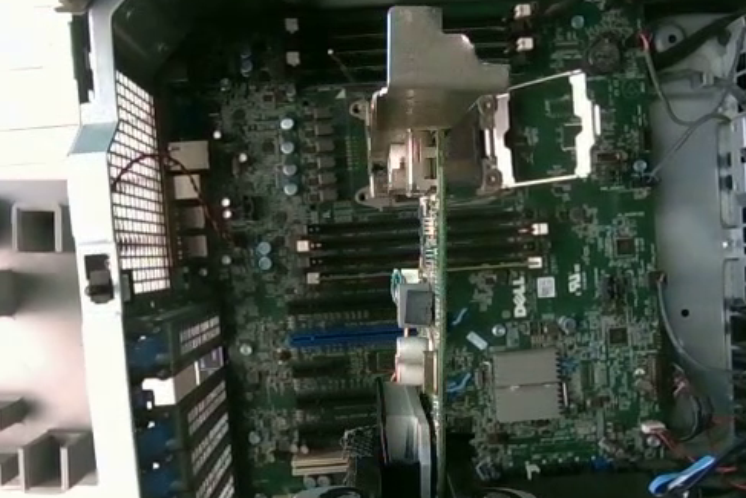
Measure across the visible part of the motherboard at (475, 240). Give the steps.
True size ~ 29.0 cm
Opposite edges: (206, 262), (652, 227)
Size in the image = sqrt((652 - 206)**2 + (262 - 227)**2) = 447 px
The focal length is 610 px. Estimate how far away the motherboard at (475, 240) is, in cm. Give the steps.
Distance = focal length * true size / size in the image = 610 * 29.0 / 447 = 39.6 cm
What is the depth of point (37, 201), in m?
0.40
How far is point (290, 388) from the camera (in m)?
0.39
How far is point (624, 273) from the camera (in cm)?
39.4
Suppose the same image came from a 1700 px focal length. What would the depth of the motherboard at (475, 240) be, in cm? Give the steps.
Distance = focal length * true size / size in the image = 1700 * 29.0 / 447 = 110.3 cm
